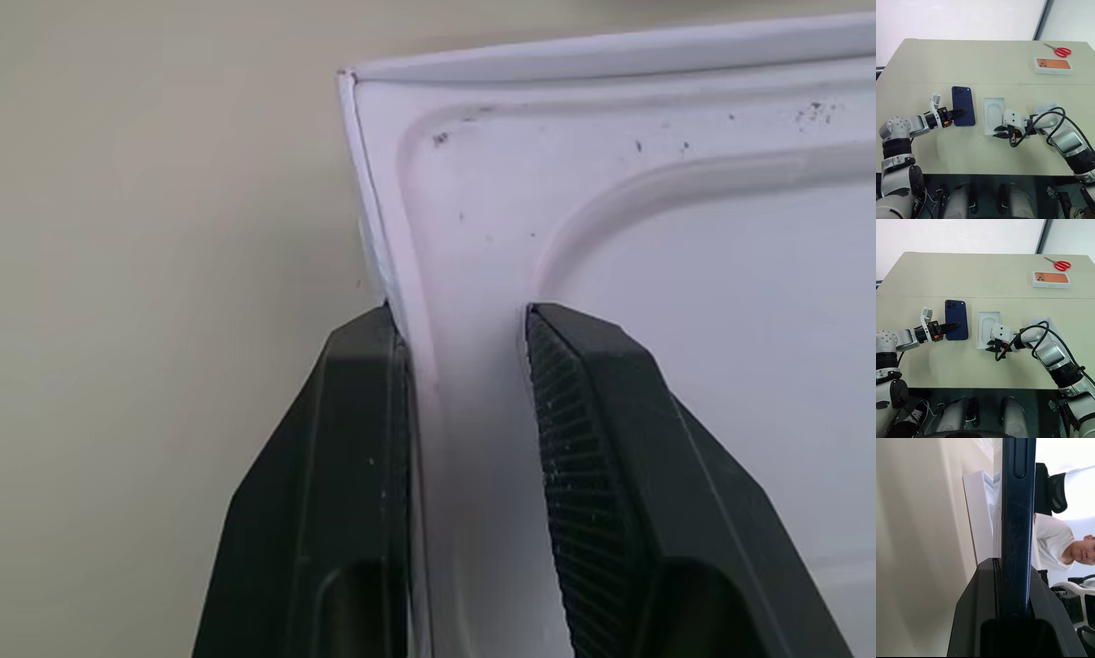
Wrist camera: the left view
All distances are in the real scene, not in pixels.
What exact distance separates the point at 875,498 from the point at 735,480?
0.053 meters

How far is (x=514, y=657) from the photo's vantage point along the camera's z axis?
92 millimetres

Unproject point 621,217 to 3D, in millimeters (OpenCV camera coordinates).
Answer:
(27, -16, 110)

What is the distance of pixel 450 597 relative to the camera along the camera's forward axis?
9.2 cm

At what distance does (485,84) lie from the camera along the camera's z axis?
0.346ft

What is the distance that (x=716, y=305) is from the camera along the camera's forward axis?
0.112 meters

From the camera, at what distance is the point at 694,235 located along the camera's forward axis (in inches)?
4.43

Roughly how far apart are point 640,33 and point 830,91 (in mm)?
31

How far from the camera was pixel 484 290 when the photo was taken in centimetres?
10.1

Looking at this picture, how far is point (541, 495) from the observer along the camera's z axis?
96 mm

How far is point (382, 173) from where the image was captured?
3.85 inches

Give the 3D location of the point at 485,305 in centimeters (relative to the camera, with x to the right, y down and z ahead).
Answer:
(0.6, -0.3, 10.1)

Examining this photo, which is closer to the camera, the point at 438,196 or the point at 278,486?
the point at 278,486

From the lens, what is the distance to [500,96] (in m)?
0.106

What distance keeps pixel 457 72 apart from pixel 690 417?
5.8cm

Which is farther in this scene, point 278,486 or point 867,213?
point 867,213

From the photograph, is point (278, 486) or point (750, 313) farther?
point (750, 313)

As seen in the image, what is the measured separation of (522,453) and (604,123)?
4.8cm

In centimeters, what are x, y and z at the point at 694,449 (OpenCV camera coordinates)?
(2.3, 1.1, 6.9)

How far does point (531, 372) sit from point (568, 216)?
0.086 ft

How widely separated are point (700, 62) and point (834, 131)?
0.075ft
